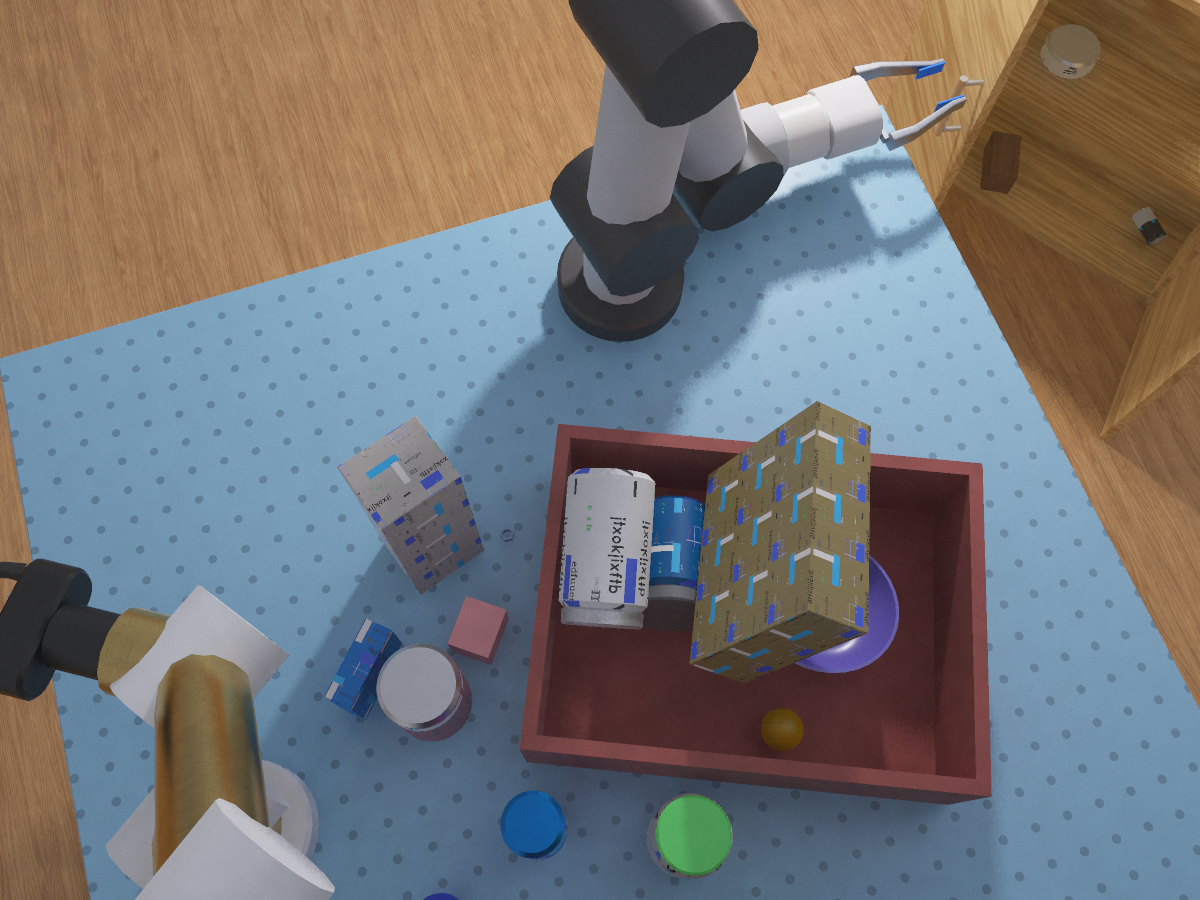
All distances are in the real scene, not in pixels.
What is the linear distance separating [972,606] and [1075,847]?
25.9 cm

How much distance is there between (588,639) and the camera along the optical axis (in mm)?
1099

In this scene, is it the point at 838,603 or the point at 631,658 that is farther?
the point at 631,658

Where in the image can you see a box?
(363, 669)

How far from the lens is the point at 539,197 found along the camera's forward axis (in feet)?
6.67

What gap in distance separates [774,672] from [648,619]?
14.6 centimetres

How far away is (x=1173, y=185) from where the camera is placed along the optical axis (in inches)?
76.42

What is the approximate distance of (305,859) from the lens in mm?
731

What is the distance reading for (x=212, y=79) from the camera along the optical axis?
83.42 inches

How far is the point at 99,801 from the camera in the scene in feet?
3.42

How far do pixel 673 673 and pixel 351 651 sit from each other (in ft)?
1.01

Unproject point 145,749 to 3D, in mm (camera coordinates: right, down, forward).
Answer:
(-432, 285, 1060)

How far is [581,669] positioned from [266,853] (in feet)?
1.53

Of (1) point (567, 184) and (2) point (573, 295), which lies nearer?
(1) point (567, 184)

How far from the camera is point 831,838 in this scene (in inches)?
40.87

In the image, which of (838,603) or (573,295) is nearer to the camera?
(838,603)

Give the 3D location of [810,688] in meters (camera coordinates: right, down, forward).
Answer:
(0.205, 0.232, 1.084)

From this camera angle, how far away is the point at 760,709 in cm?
107.6

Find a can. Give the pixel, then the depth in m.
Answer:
[533, 825], 0.912 m
